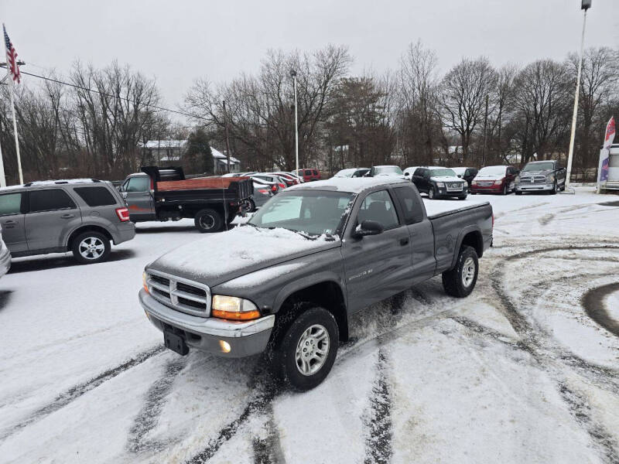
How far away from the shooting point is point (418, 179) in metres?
20.2

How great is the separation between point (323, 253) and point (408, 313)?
2.13m

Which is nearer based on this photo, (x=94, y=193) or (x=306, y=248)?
(x=306, y=248)

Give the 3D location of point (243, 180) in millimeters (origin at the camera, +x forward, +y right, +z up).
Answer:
(11086, -1989, 1547)

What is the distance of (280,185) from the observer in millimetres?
19297

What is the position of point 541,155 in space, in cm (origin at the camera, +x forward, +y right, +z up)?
(4616, 2901, 964)

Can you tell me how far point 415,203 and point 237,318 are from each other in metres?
2.77

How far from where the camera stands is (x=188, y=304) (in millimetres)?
3057

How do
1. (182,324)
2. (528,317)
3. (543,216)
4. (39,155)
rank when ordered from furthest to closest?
(39,155), (543,216), (528,317), (182,324)

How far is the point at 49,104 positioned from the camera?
3850 centimetres

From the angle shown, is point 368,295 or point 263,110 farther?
point 263,110

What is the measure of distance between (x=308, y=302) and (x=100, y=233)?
6.67 metres

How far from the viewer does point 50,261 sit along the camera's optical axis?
8461 mm

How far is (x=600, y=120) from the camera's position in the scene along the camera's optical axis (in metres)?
36.9

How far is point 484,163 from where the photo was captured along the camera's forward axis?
147ft

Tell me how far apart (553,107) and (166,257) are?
53.6 m

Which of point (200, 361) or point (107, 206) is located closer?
point (200, 361)

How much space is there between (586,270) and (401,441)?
5.98 m

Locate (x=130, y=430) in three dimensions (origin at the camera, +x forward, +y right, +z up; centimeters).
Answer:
(280, -136, -151)

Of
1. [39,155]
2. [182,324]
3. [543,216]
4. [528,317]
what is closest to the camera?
[182,324]

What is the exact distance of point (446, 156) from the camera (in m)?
45.9

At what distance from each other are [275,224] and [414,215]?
1680 mm

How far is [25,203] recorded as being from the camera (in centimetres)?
739
